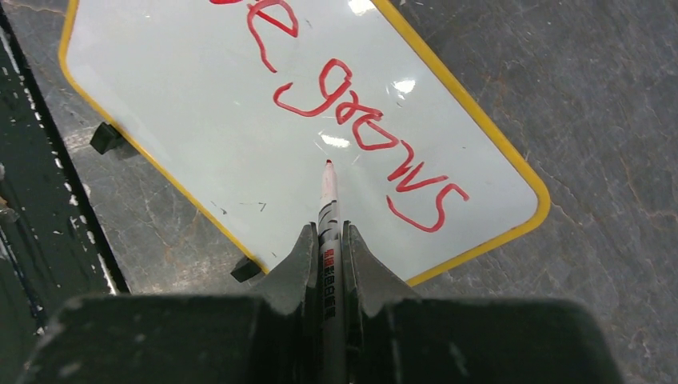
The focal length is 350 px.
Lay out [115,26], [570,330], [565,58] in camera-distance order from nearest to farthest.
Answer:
1. [570,330]
2. [115,26]
3. [565,58]

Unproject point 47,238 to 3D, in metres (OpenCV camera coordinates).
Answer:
(-0.242, 0.038, 0.285)

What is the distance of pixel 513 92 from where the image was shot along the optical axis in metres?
0.36

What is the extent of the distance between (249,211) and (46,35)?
22.6 cm

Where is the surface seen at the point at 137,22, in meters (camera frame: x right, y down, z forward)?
(-0.128, -0.109, 0.218)

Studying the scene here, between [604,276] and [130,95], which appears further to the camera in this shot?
[604,276]

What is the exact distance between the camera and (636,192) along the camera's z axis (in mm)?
389

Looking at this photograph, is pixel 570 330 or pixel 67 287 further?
pixel 67 287

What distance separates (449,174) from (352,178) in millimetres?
58

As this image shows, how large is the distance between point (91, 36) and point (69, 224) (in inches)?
6.08

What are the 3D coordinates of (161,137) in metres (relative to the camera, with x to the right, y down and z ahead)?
(-0.132, -0.042, 0.259)

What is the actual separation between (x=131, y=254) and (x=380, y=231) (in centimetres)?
22.0

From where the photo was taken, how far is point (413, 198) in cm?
20.4

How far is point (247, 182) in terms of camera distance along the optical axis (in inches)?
9.82

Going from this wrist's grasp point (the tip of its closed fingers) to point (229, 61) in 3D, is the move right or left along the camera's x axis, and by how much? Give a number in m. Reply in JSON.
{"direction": "left", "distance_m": 0.064}

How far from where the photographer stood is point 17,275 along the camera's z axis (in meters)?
0.28

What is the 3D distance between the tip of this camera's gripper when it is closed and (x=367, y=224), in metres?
0.08

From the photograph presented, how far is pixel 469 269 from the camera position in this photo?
35.1 centimetres

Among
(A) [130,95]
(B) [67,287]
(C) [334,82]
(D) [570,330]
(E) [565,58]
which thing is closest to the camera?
(D) [570,330]

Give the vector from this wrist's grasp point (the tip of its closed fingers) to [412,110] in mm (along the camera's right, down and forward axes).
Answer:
(41, -60, 29)

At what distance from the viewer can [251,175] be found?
24.5 cm

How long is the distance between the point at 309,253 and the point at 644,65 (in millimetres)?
485

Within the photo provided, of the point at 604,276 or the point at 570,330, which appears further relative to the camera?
the point at 604,276

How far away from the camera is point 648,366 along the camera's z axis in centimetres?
39.3

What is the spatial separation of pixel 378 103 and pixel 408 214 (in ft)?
0.23

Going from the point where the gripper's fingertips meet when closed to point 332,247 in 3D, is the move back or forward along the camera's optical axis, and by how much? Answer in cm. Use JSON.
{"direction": "back", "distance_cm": 3.8}

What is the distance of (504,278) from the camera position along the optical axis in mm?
359
